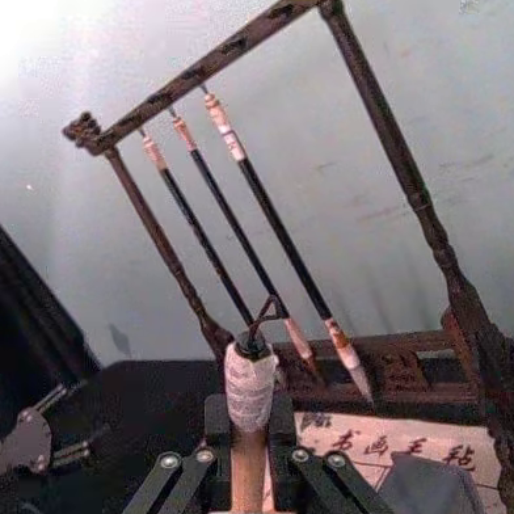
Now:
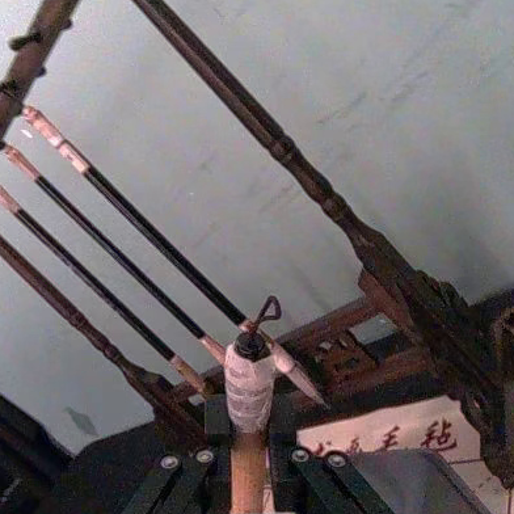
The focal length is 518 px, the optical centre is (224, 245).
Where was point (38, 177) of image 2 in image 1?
[194, 150]
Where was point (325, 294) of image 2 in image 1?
[390, 307]
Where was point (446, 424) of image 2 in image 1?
[469, 450]
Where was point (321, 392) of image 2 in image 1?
[372, 392]
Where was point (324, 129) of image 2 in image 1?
[443, 172]
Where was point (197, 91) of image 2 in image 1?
[340, 104]
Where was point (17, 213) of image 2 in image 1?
[162, 170]
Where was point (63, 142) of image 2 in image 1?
[230, 131]
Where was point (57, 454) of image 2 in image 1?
[86, 360]
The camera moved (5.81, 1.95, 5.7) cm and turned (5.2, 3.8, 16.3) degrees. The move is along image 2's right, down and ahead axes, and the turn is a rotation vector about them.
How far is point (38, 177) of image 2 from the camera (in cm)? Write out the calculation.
Match in image 1: (194, 150)
Lens distortion: small
Without the rotation = (194, 150) rotated by (-5.2, -3.8, -16.3) degrees = (142, 214)
Parallax in x = 142 - 38 = 104 px
Pixels from centre = 142 - 224 = -82 px
Depth = (focal length * move right - pixels from centre * move ahead) / parallax = (518 * 5.81 - (-82) * 5.7) / 104 = (3009.58 - (-467.4)) / 104 = 3476.98 / 104 = 33.4 cm
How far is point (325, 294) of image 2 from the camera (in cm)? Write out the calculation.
Match in image 1: (390, 307)
Lens distortion: small
Without the rotation = (390, 307) rotated by (-5.2, -3.8, -16.3) degrees = (372, 309)
Parallax in x = 372 - 325 = 47 px
Pixels from centre = 372 - 224 = 148 px
Depth = (focal length * move right - pixels from centre * move ahead) / parallax = (518 * 5.81 - 148 * 5.7) / 47 = (3009.58 - 843.6) / 47 = 2165.98 / 47 = 46.1 cm
